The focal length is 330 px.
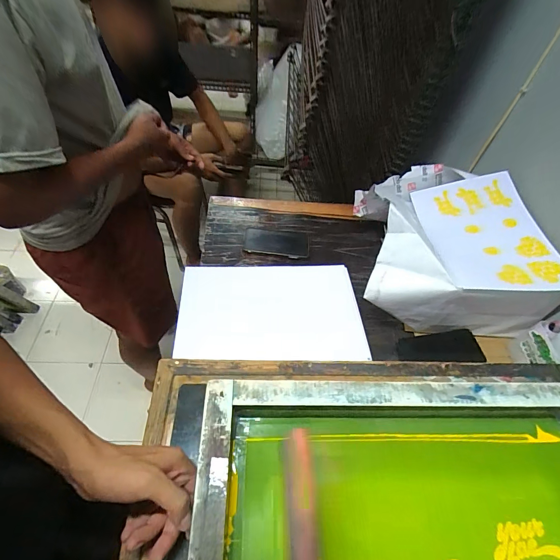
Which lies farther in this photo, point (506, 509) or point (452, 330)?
point (452, 330)

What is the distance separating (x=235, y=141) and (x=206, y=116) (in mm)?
158

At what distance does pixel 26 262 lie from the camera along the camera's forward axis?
5.016 ft

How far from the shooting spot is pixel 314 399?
0.39 meters

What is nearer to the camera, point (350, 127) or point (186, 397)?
point (186, 397)

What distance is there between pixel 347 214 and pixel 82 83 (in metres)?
0.65

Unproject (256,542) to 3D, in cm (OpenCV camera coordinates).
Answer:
(-2.5, 26.8, 34.1)

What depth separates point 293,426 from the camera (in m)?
0.41

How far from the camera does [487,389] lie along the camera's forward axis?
1.368ft

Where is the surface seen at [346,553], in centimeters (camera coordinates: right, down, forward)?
(6.9, 28.4, 34.6)

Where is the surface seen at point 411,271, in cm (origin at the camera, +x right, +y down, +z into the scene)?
(24.5, -1.5, 61.9)

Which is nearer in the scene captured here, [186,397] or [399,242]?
[186,397]

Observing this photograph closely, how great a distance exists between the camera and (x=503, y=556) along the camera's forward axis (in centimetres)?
35.0

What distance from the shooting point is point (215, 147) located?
4.844 feet

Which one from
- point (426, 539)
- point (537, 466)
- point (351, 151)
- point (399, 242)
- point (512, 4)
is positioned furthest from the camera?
point (351, 151)

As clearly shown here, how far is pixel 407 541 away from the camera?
0.35 m

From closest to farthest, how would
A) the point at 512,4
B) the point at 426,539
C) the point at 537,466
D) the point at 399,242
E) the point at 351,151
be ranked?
the point at 426,539, the point at 537,466, the point at 399,242, the point at 512,4, the point at 351,151

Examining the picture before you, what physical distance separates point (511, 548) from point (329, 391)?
0.806ft

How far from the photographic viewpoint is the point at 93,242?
2.161ft

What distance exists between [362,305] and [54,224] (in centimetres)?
63.3

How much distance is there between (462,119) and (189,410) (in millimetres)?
1033

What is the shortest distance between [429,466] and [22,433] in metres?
0.44

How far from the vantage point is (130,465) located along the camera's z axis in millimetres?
310
